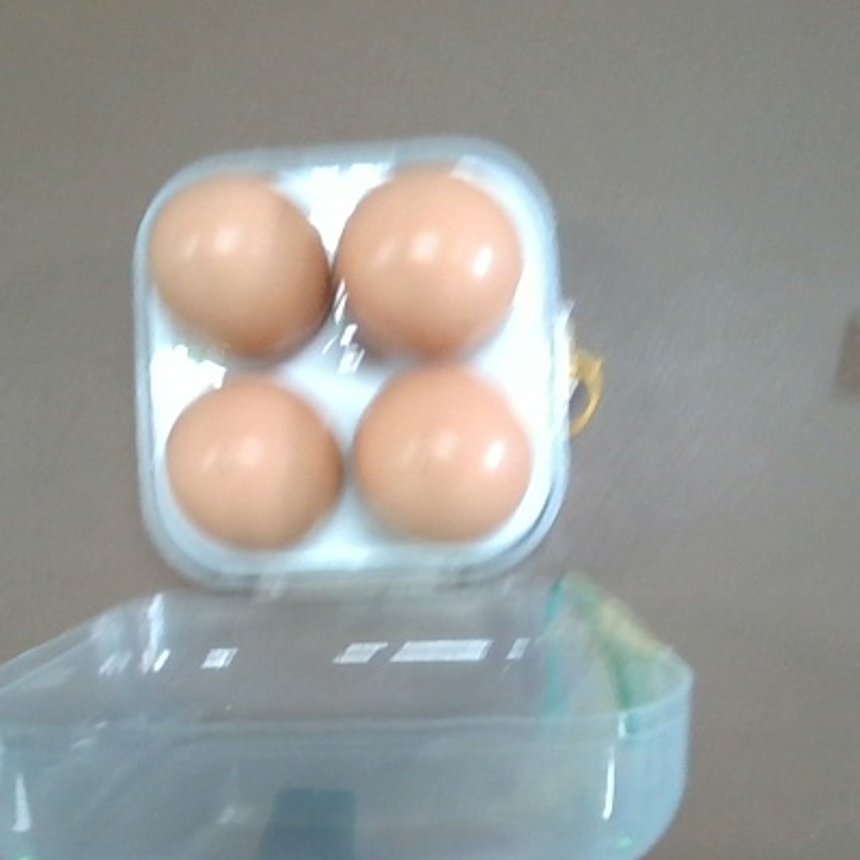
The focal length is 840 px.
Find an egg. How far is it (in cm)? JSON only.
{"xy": [240, 259], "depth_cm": 18.1}
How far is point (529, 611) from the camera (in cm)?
21.9
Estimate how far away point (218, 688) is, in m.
0.218
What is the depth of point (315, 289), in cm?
18.9
